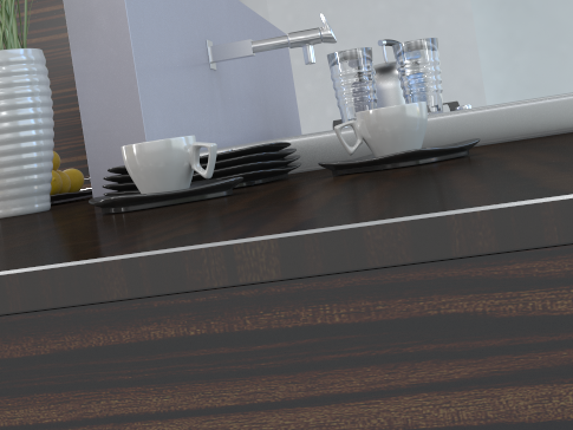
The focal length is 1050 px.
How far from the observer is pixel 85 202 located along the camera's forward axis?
5.70 feet

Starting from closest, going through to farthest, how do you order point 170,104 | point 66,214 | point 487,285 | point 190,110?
point 487,285, point 66,214, point 170,104, point 190,110

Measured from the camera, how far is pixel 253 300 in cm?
49

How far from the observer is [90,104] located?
1608mm

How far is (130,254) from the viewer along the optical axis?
49 cm

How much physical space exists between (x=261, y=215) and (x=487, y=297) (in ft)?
0.65

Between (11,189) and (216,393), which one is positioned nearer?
(216,393)

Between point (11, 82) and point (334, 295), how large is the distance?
3.69 feet

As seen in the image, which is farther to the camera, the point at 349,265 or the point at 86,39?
the point at 86,39

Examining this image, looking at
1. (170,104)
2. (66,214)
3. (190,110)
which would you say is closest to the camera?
(66,214)

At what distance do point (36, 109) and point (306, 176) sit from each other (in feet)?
1.51

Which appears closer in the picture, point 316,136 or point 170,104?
point 316,136

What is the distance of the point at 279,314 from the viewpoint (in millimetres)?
490

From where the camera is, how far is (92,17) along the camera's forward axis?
1.60 m

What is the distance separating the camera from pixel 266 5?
16.2 ft

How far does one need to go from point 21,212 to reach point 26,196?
0.08 feet

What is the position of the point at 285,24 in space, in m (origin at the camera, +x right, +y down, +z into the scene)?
(-0.01, -0.90, 4.95)

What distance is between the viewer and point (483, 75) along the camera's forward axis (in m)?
5.70

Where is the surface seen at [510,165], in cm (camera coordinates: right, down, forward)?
(17, -4, 80)

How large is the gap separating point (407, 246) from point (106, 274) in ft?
0.46

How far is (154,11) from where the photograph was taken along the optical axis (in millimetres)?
1769

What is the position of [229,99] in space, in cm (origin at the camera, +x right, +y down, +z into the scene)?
(-13, -26, 239)

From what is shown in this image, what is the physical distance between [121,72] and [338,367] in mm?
1180
